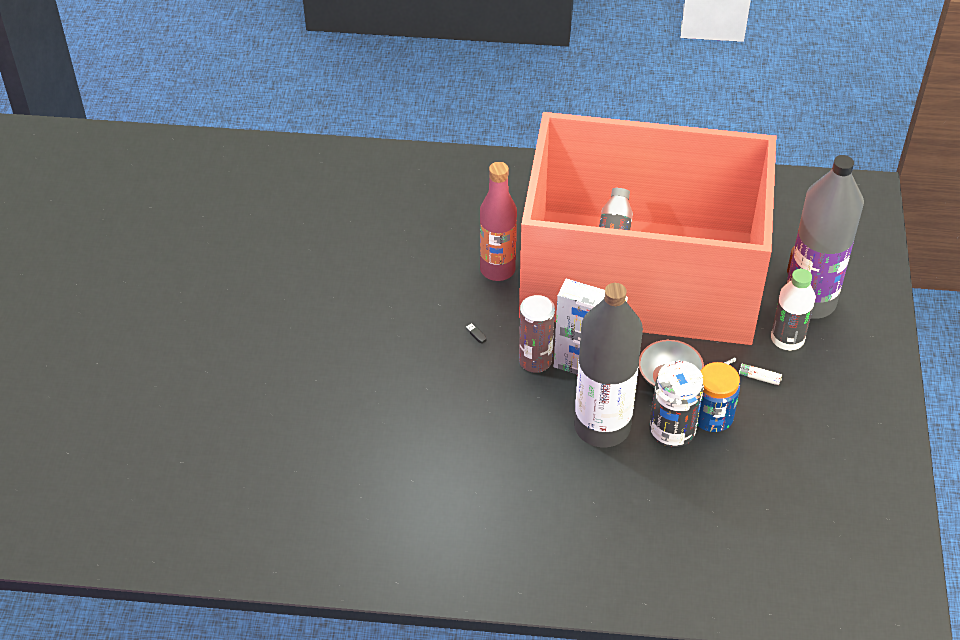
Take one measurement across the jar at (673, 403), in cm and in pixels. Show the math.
Physical size ≈ 6.8 cm
Endpoints: (653, 400), (699, 407)
Apparent size = √((699 - 653)² + (407 - 400)²) = 47 px
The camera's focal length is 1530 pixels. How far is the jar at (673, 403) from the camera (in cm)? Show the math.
Depth = focal length · physical size / apparent size = 1530 · 6.8 / 47 = 221.4 cm
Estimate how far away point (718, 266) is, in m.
2.350
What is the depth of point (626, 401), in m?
2.272
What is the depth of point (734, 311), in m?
2.421
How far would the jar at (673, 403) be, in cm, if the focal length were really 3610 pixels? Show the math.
Depth = focal length · physical size / apparent size = 3610 · 6.8 / 47 = 522.3 cm
